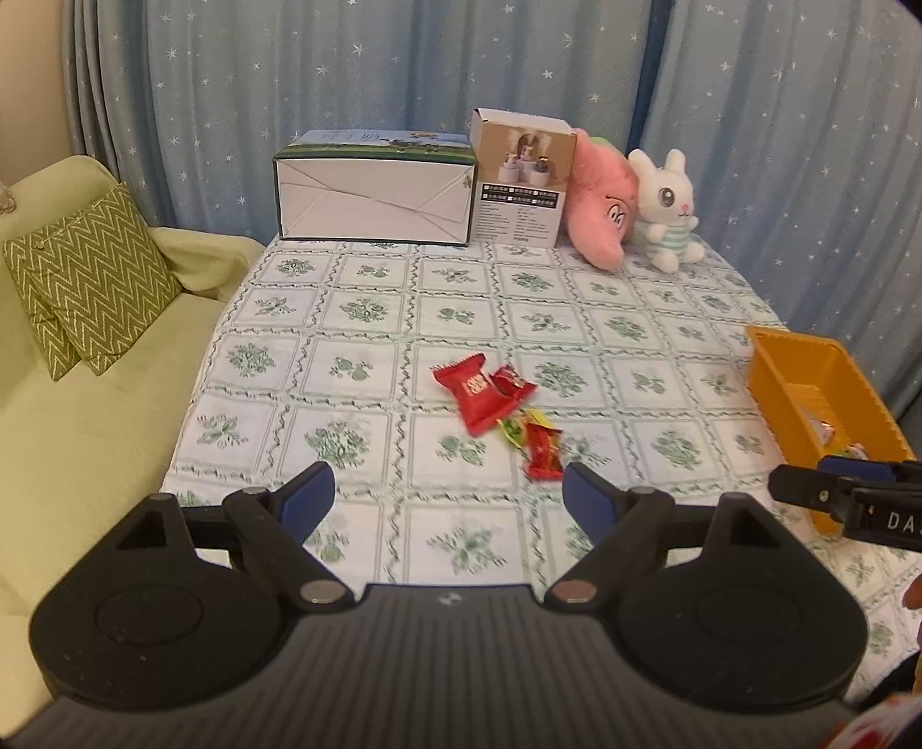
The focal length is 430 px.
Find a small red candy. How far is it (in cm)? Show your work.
Pixel: (482, 404)
Edges: (459, 362), (495, 421)
Size in the image = √((495 − 459)² + (421 − 362)²) = 69 px
Real size ≈ 6.0 cm
Distance from the camera = focal length × real size / size in the image = 430 × 6.0 / 69 = 37.4 cm
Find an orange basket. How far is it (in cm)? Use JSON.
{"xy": [795, 370], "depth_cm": 42.8}
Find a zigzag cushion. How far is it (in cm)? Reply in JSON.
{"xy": [101, 271], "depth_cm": 76.6}
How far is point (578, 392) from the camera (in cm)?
40.2
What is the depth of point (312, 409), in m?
0.357
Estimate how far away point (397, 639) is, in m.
0.050
